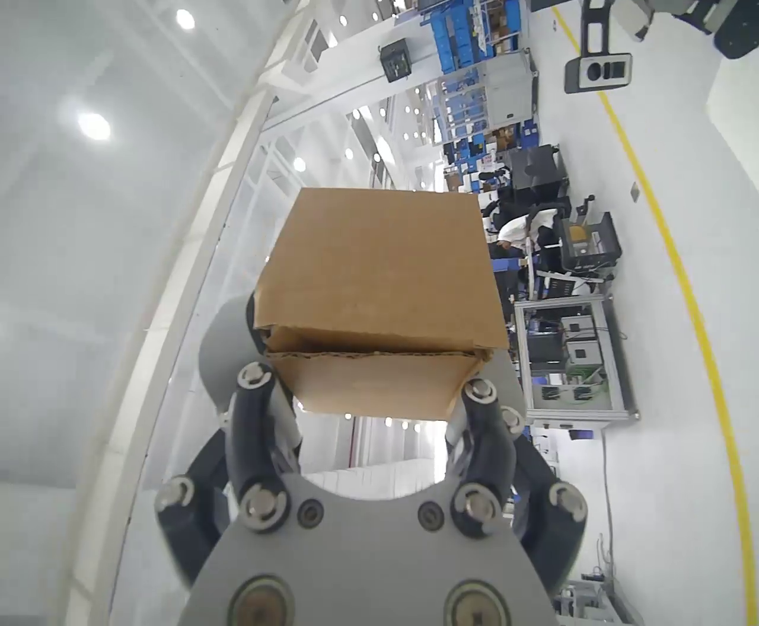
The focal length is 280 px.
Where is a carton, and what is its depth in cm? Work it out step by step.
Location: (379, 297)
Endpoints: (254, 300), (500, 308)
Size in pixels = sqrt((500 - 254)^2 + (308 - 300)^2) = 246 px
True size: about 7.8 cm
Distance from the camera = focal length * true size / size in pixels = 280 * 7.8 / 246 = 8.9 cm
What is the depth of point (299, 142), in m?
6.763
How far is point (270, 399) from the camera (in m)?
0.083
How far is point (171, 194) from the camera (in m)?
4.573
